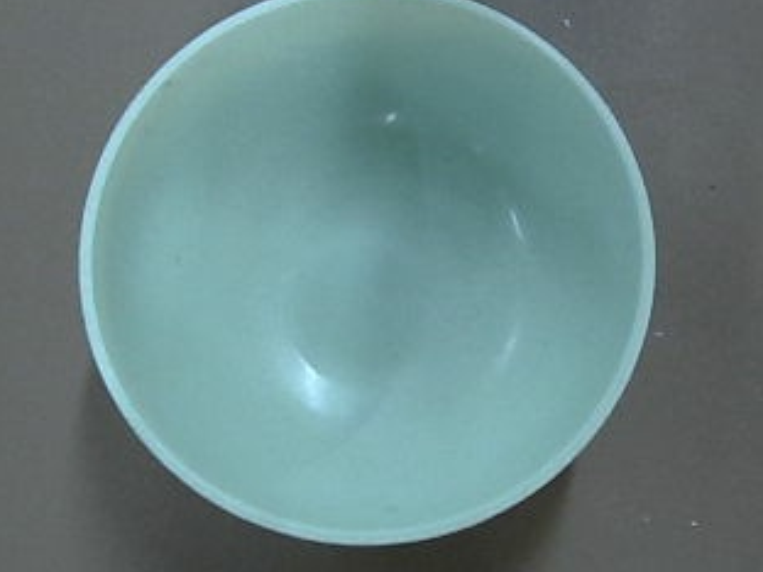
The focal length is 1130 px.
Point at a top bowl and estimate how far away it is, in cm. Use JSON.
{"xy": [365, 228], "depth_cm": 31.9}
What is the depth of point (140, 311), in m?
0.284
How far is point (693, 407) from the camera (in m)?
0.315
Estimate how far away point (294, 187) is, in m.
0.316
